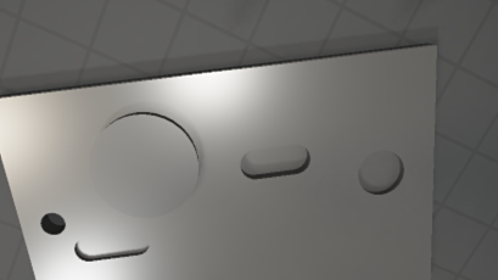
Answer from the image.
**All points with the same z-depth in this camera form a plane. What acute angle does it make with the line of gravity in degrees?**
75

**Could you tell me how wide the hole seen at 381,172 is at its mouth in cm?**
2.3

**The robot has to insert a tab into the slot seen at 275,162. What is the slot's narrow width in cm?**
1.5

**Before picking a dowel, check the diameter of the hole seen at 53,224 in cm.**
1.2

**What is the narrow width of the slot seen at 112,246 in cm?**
1.3

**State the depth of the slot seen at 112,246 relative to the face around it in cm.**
0.3

